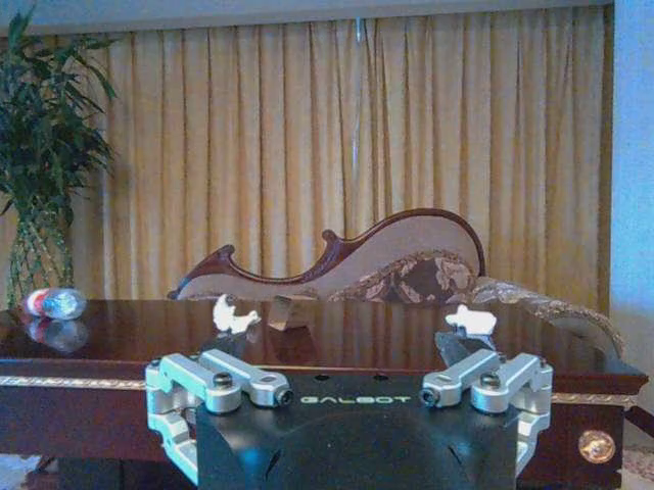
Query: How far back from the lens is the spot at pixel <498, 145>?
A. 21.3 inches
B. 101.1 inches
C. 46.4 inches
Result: B
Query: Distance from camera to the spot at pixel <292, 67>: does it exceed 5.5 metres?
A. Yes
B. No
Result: B
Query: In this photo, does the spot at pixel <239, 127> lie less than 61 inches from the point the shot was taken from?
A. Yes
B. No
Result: B
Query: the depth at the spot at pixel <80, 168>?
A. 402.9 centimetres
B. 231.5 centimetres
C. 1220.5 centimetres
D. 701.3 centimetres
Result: B
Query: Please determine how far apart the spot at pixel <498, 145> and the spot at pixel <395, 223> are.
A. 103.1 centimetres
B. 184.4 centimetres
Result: A
